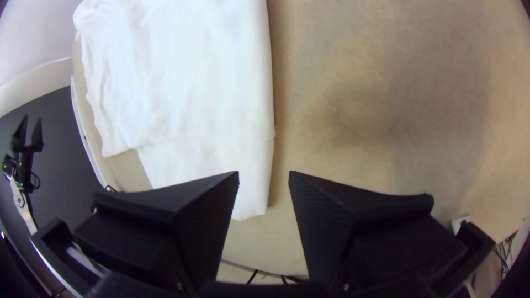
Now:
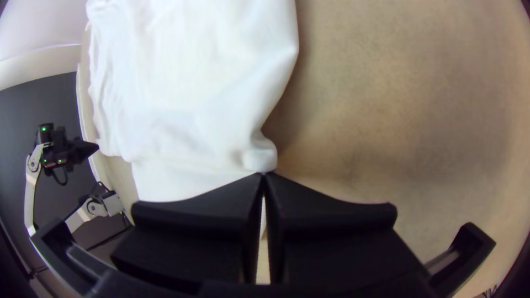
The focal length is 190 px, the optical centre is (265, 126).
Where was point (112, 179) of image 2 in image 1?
[120, 178]
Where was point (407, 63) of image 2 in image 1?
[368, 13]
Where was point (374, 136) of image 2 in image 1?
[351, 75]
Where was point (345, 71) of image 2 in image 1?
[318, 26]
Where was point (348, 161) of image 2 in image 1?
[333, 101]
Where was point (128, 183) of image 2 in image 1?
[137, 177]
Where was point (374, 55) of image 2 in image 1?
[339, 11]
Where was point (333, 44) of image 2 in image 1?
[305, 7]
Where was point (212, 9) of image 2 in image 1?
out of view
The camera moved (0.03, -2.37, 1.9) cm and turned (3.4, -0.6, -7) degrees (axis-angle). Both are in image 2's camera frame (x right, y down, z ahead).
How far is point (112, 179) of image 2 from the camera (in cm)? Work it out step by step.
Same point in image 1: (120, 178)
Lens distortion: too large to triangulate
Depth by eye ≈ 40.0 cm
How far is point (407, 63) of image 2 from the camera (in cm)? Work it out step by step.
Same point in image 1: (368, 13)
Lens distortion: too large to triangulate
Depth by eye ≈ 7.0 cm
